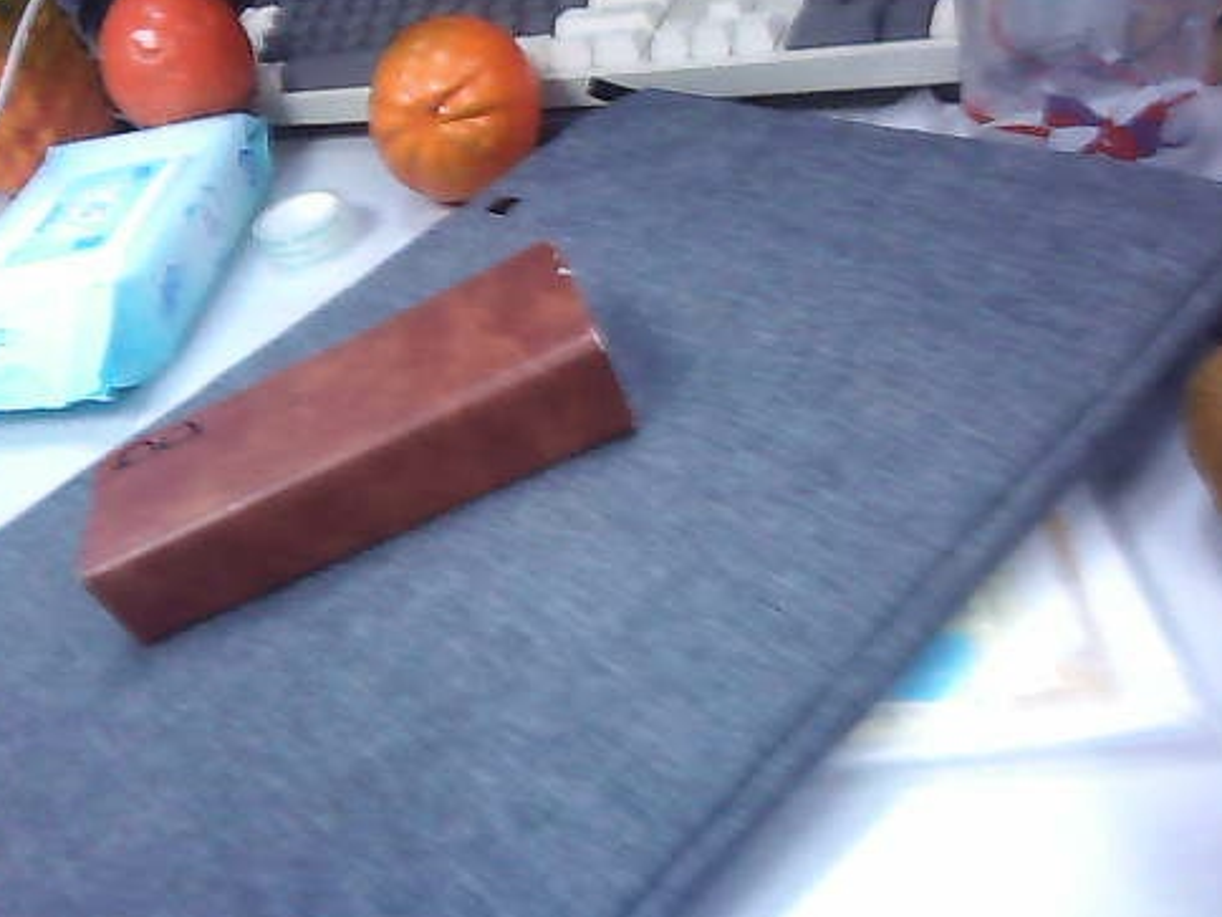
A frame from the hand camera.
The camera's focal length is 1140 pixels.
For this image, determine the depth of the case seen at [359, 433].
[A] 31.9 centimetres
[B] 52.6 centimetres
[A]
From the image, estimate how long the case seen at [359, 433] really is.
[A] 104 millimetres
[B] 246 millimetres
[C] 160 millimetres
[C]
